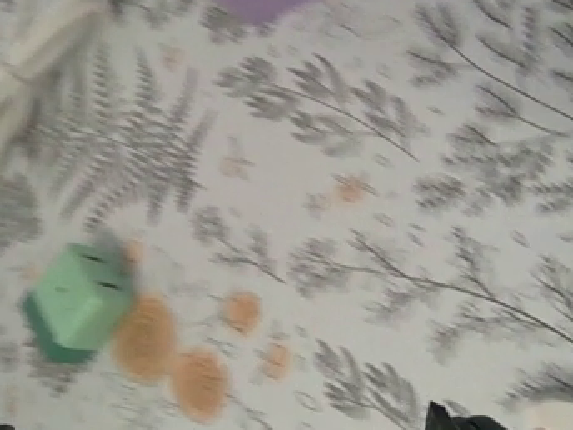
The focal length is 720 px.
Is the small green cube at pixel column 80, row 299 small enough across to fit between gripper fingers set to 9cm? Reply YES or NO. YES
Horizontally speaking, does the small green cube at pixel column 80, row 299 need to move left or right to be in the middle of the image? right
